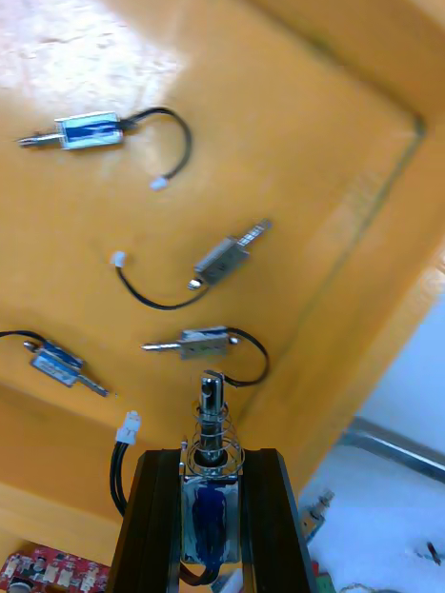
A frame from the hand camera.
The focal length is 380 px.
From the viewpoint of this photo, the spot at pixel (30, 333) is 0.227m away.
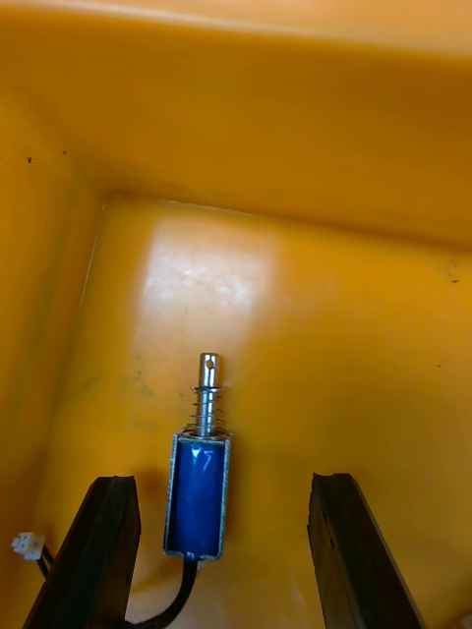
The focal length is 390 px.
From the viewpoint of this photo, the spot at pixel (133, 69) is 0.067m away.
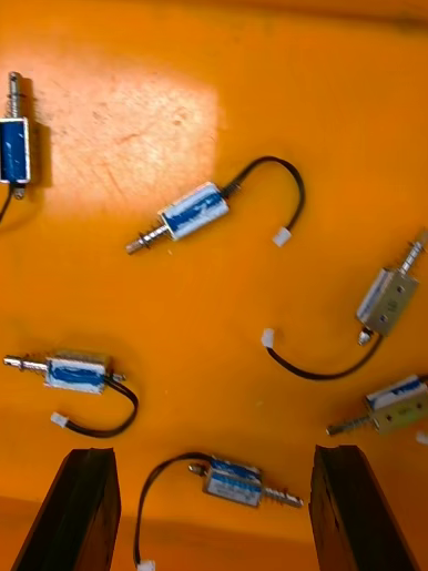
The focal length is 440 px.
From the viewpoint of this photo, the spot at pixel (145, 210) is 0.214m away.
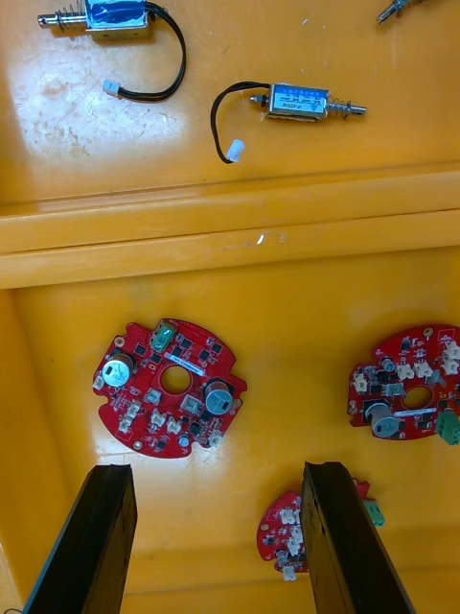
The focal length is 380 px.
From the viewpoint of this photo, the spot at pixel (380, 360) is 0.229m away.
